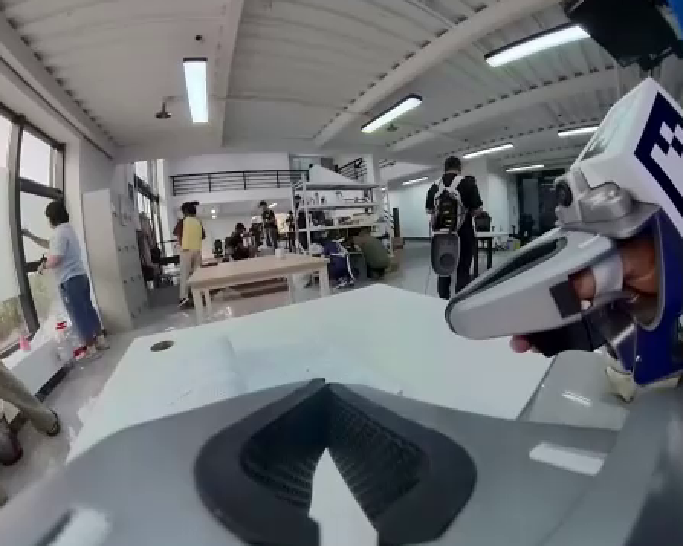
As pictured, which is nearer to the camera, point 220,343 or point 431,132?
point 220,343

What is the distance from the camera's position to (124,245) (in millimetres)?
2320

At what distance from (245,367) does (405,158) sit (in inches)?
230.36

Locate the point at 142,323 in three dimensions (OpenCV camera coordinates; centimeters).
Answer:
(-263.8, 69.8, 242.0)

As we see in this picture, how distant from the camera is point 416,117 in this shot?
3607 millimetres

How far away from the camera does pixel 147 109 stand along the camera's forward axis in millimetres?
1984

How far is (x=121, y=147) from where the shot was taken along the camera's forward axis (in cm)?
259.0

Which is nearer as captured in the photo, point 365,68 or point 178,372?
point 178,372

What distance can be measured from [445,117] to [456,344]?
15.446 feet

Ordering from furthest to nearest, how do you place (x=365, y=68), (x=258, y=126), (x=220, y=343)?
(x=258, y=126) > (x=365, y=68) > (x=220, y=343)

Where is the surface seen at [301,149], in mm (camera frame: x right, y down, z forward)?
(-761, -2478, 4213)

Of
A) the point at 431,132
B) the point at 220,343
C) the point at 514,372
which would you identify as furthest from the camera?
the point at 431,132

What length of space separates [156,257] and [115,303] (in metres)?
1.919

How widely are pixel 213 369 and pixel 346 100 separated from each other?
3768 mm

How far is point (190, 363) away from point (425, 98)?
4.155 meters

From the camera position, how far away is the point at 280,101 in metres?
2.649

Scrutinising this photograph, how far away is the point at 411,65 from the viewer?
2025 millimetres

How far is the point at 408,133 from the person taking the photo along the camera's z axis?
4.371m

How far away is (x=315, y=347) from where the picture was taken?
44.2 cm

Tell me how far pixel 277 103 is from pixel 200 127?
139.9cm

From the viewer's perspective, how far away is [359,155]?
4.823 m

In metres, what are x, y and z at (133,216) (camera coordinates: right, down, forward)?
(-3.185, -0.873, 2.698)

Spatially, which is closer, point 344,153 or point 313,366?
point 313,366
